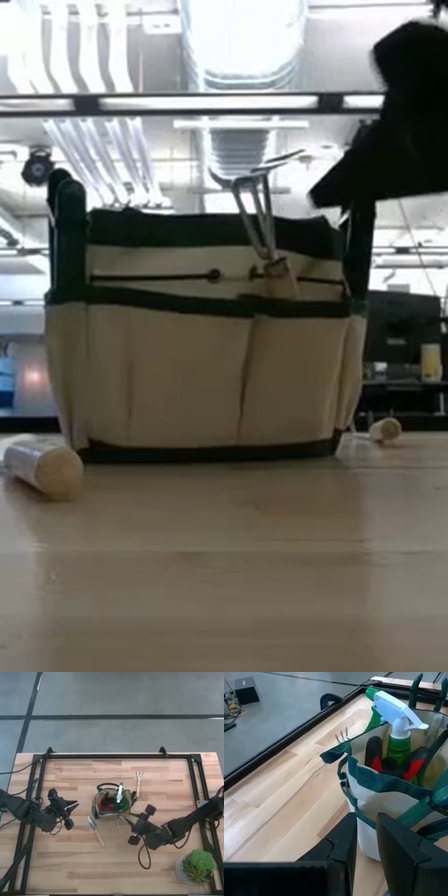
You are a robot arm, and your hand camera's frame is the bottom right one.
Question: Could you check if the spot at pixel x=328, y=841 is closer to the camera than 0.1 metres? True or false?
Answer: True.

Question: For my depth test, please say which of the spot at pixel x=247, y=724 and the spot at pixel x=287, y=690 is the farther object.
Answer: The spot at pixel x=287, y=690, it's more distant.

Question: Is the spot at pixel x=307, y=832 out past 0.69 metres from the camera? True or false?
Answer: False.

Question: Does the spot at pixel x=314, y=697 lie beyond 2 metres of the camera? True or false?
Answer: True.

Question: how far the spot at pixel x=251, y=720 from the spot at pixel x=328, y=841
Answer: Best guess: 2.89 metres.

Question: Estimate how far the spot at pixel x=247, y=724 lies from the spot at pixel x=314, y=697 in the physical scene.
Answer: Estimated: 1.00 metres.

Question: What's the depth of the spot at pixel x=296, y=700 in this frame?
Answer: That's 2.93 metres.

